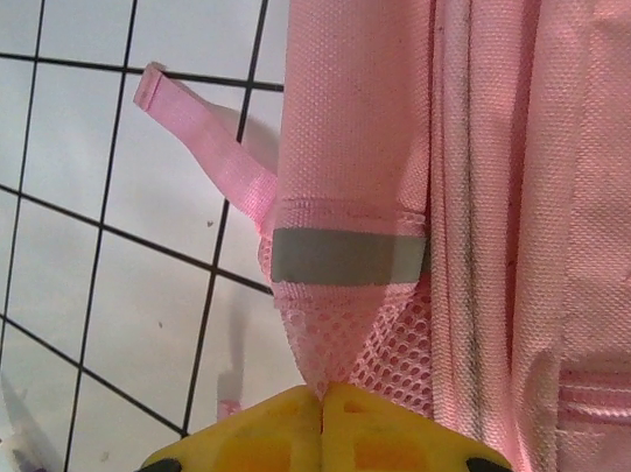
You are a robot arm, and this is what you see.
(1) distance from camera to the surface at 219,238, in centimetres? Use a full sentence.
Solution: The range from the camera to the surface at 219,238 is 25.0 centimetres.
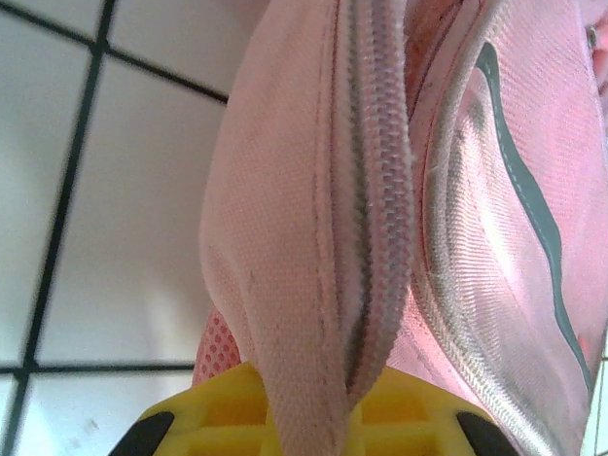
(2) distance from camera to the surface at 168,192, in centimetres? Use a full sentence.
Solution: The range from the camera to the surface at 168,192 is 13.5 centimetres.
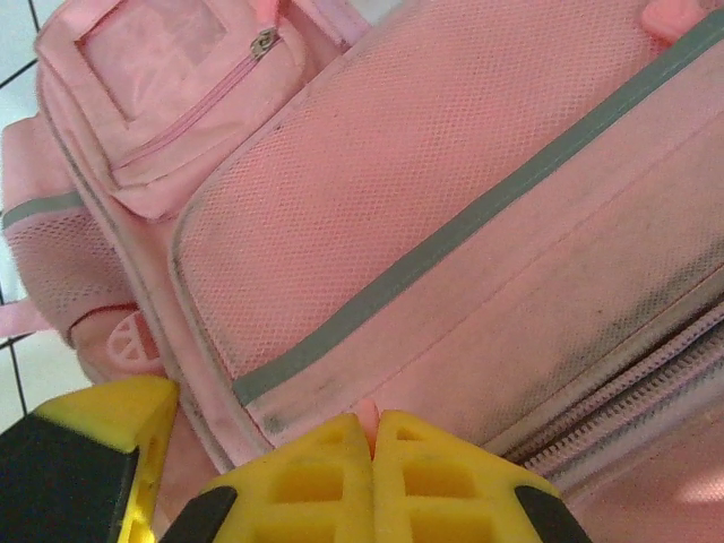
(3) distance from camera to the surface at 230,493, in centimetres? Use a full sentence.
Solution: The range from the camera to the surface at 230,493 is 6.3 centimetres.
